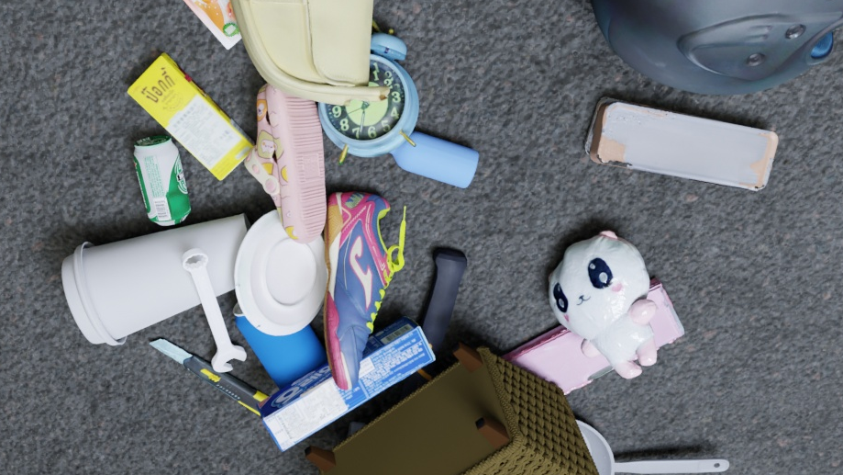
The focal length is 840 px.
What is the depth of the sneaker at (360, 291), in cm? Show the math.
Opposite edges: (351, 192), (351, 388)
Real span across the view ≈ 23.4 cm
Span in the image = 388 - 192 = 196 px
Distance = focal length · real span / span in the image = 840 · 23.4 / 196 = 100.3 cm
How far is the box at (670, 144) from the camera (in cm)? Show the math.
Opposite edges: (590, 128), (772, 164)
Real span across the view ≈ 22.2 cm
Span in the image = √((772 - 590)² + (164 - 128)²) = 186 px
Distance = focal length · real span / span in the image = 840 · 22.2 / 186 = 100.3 cm
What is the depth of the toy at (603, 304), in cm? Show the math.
Opposite edges: (614, 232), (614, 369)
Real span across the view ≈ 17.0 cm
Span in the image = 369 - 232 = 137 px
Distance = focal length · real span / span in the image = 840 · 17.0 / 137 = 104.2 cm
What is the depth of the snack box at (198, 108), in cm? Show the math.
Opposite edges: (145, 70), (238, 165)
Real span across the view ≈ 15.7 cm
Span in the image = √((238 - 145)² + (165 - 70)²) = 133 px
Distance = focal length · real span / span in the image = 840 · 15.7 / 133 = 99.2 cm
